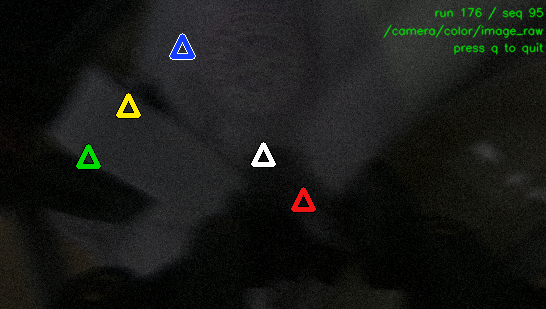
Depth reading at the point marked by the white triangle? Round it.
Maybe 0.09 meters.

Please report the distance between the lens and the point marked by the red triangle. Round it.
Maybe 0.09 meters.

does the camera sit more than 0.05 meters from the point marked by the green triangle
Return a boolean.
True

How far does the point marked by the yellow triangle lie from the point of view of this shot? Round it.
Roughly 0.09 meters.

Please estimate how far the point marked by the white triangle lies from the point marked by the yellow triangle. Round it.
Looks like 0.04 meters.

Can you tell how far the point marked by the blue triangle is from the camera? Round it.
The point marked by the blue triangle sits about 0.09 meters away.

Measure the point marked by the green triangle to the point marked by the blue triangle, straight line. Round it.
approx 0.05 meters

